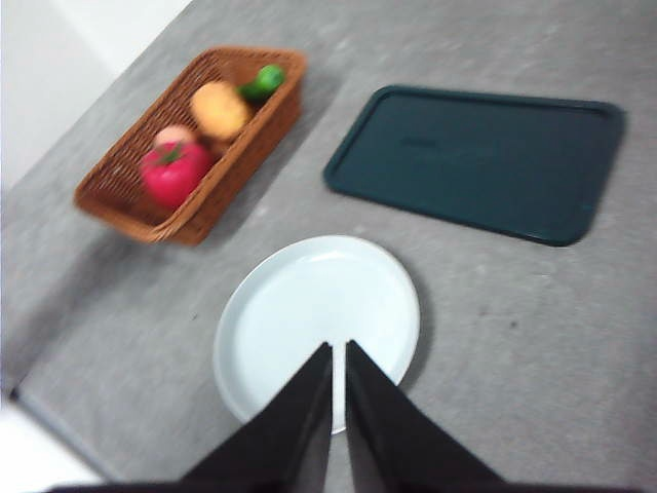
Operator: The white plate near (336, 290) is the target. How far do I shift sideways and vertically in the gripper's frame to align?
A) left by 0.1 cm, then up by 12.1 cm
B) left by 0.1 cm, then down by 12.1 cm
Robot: B) left by 0.1 cm, then down by 12.1 cm
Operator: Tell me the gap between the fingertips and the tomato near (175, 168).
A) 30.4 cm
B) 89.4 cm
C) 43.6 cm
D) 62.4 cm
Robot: C) 43.6 cm
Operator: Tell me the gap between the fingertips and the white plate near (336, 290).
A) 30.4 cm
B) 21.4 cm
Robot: A) 30.4 cm
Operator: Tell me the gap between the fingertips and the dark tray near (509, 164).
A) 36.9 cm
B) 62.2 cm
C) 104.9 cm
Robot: A) 36.9 cm
